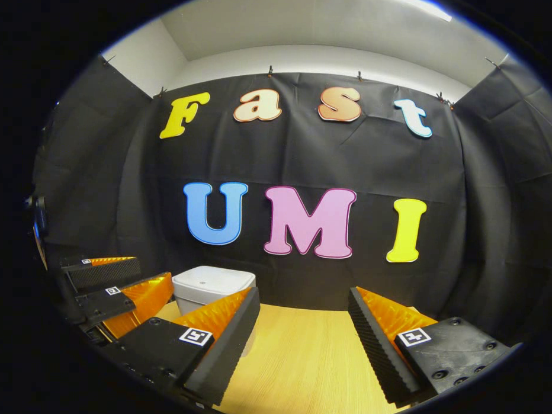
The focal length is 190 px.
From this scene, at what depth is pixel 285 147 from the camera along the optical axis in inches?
33.27

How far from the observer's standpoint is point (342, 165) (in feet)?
2.606

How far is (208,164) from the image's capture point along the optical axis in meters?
0.909

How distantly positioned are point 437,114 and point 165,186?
1745 millimetres

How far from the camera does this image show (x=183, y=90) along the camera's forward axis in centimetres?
96.0

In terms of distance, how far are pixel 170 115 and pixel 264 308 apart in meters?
1.388

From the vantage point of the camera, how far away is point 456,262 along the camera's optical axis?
2.120 feet

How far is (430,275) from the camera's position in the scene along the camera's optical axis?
678 mm

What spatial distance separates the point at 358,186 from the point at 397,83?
3.240 feet

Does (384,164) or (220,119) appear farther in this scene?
(220,119)

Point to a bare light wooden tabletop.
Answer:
[303,360]

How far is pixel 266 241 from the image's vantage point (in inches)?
33.55

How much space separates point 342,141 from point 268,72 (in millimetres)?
733

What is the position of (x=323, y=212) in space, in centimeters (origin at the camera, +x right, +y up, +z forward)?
(20.5, -2.6, 79.2)

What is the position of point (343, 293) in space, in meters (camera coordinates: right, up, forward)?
(0.310, -0.470, 0.769)

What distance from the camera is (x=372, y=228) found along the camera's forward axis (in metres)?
0.754

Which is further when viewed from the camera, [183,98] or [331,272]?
[183,98]
